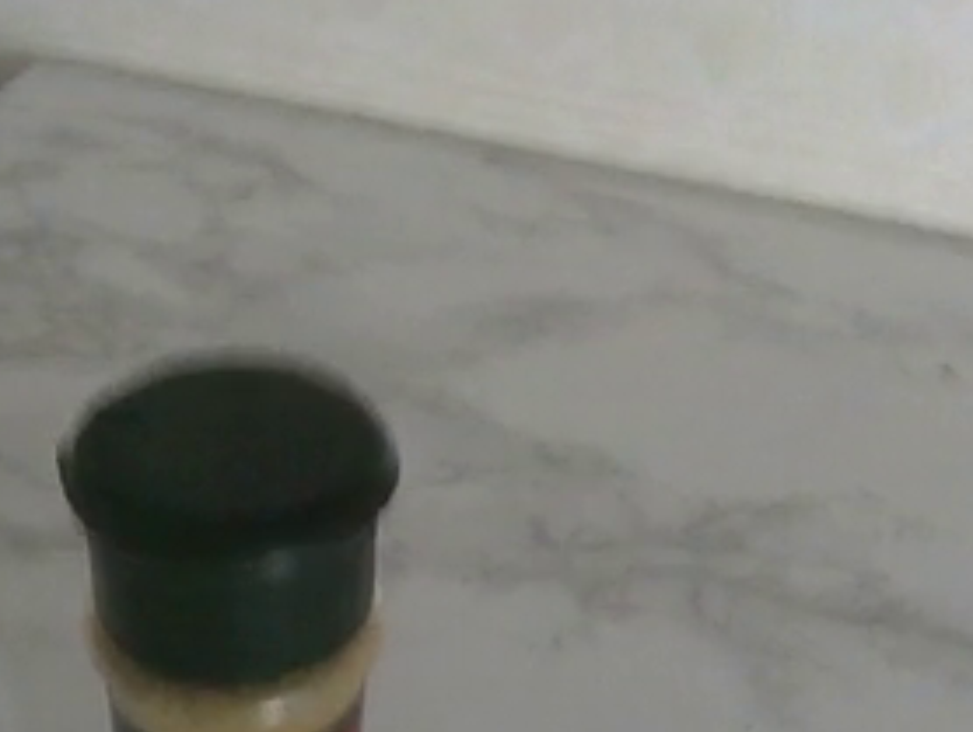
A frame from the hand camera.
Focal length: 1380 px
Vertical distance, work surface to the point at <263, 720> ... 73mm.
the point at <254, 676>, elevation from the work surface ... 81mm.
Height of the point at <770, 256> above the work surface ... 0mm.
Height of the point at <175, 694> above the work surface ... 77mm.
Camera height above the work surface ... 211mm.
